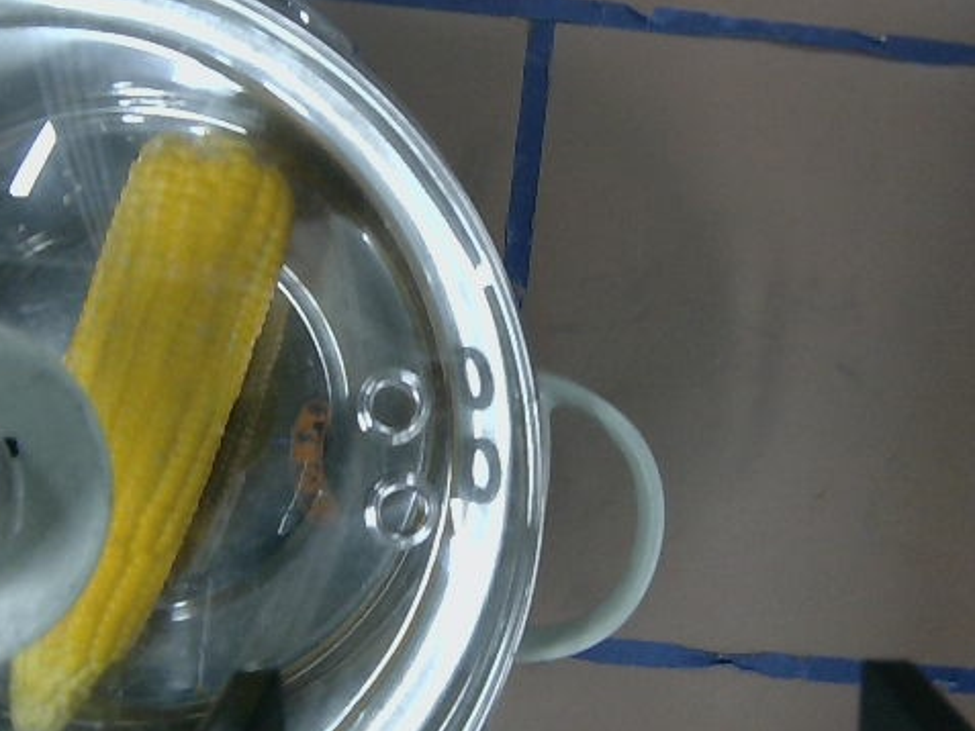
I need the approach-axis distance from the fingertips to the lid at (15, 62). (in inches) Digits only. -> 4.0
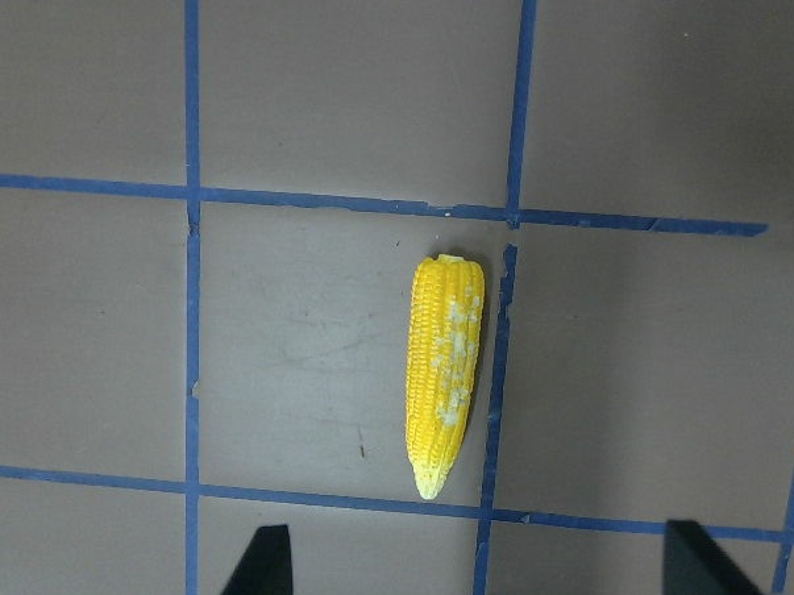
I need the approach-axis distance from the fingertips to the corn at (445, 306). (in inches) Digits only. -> 10.4
